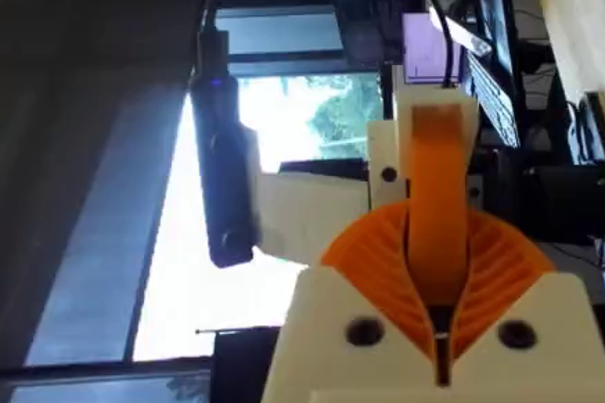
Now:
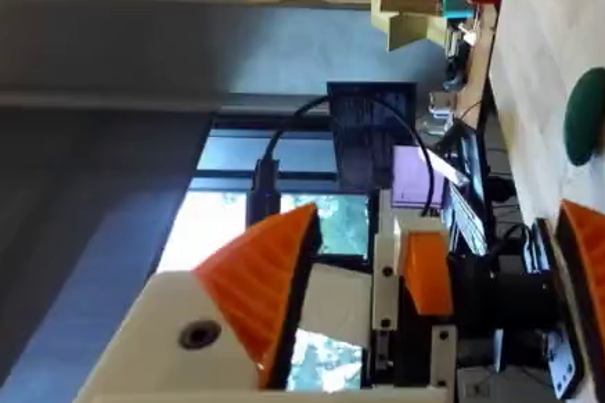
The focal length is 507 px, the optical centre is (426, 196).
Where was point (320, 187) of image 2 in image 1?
[328, 67]
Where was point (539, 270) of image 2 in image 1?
[590, 161]
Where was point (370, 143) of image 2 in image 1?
[376, 12]
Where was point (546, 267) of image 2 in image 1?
[600, 157]
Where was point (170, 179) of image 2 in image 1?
[170, 70]
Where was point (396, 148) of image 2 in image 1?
[405, 17]
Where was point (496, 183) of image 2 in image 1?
[527, 49]
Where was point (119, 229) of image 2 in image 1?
[129, 126]
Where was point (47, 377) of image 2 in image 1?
[89, 275]
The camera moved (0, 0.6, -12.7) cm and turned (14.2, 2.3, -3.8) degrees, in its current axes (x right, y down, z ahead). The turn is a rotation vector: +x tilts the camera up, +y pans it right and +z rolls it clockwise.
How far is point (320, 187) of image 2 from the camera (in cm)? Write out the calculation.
In image 1: (328, 67)
Lens distortion: small
Without the rotation = (328, 67) rotated by (-14.2, -2.3, 3.8) degrees = (315, 188)
Shift in x = 315 - 320 = -5 px, too small to triangulate
Depth by eye ≈ 334.9 cm
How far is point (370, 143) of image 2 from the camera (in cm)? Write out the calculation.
In image 1: (376, 12)
Lens distortion: small
Without the rotation = (376, 12) rotated by (-14.2, -2.3, 3.8) degrees = (366, 141)
Shift in x = 366 - 370 = -4 px, too small to triangulate
Depth by eye ≈ 214.7 cm
